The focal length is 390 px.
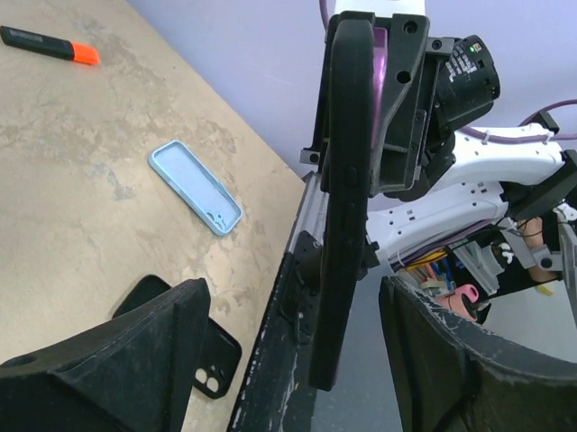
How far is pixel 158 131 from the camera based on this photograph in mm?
585

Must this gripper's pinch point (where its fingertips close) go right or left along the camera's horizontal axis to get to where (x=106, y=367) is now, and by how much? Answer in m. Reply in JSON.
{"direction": "left", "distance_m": 0.040}

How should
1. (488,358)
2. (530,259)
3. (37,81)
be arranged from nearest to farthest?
(488,358)
(37,81)
(530,259)

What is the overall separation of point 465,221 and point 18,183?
20.77 inches

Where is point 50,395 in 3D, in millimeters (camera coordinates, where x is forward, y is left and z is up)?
(65, 38, -29)

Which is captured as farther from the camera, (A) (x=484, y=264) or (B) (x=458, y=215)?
(A) (x=484, y=264)

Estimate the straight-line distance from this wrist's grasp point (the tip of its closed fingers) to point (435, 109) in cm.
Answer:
21.7

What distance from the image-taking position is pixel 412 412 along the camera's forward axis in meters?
0.11

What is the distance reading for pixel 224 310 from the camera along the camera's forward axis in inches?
19.88

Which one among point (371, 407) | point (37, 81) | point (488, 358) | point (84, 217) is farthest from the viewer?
point (371, 407)

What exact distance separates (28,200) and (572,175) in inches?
23.36

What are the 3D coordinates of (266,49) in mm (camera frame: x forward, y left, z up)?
(723, 40, 309)

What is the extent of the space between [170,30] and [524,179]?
25.87 inches

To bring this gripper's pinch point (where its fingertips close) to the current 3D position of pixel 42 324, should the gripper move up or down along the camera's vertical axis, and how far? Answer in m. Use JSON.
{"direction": "down", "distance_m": 0.069}

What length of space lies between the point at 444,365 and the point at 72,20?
67.4cm

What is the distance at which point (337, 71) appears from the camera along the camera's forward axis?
10.3 centimetres

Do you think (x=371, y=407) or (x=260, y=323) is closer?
(x=260, y=323)

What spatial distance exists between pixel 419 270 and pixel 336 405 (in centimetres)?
56.4

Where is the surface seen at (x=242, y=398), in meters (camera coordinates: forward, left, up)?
(0.454, 0.054, -0.214)

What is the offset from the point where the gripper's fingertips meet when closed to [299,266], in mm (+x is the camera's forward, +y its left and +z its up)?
(495, -17, -58)

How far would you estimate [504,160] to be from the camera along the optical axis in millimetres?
411

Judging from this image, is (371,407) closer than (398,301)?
No

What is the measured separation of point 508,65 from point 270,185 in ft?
1.55

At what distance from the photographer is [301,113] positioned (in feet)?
2.58

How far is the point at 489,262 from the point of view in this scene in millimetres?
1404

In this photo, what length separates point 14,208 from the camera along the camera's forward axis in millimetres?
387

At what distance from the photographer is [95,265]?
414mm
